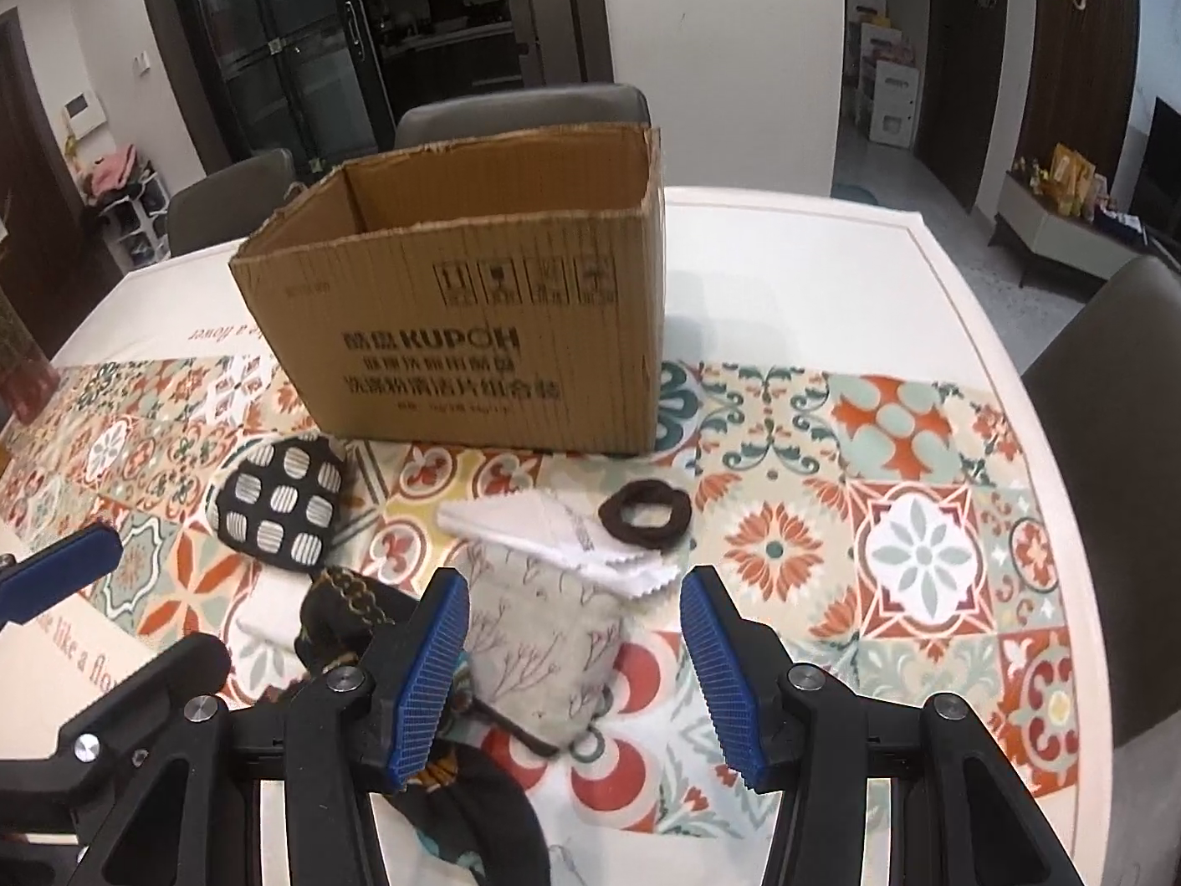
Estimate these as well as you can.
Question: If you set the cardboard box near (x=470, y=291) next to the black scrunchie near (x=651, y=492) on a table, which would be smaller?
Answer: The black scrunchie

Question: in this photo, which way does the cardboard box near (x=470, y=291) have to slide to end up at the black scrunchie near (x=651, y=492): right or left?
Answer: Right

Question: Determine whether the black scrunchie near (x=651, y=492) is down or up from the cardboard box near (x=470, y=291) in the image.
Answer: Down

